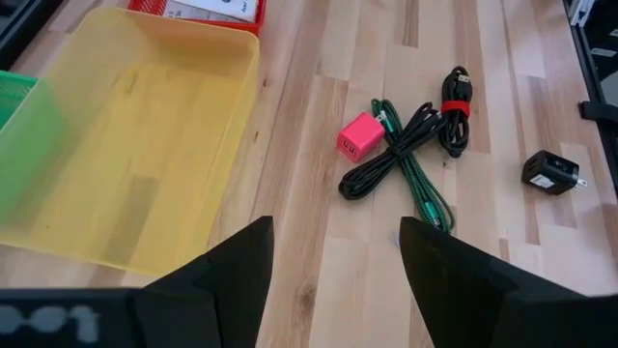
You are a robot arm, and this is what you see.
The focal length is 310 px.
Question: In standard pixel coordinates, does the pink cube charger have a smaller x-coordinate than the black wall plug?
Answer: yes

Question: After rotating the picture a whole turn, is the black wall plug on the right or left of the pink cube charger?
Answer: right

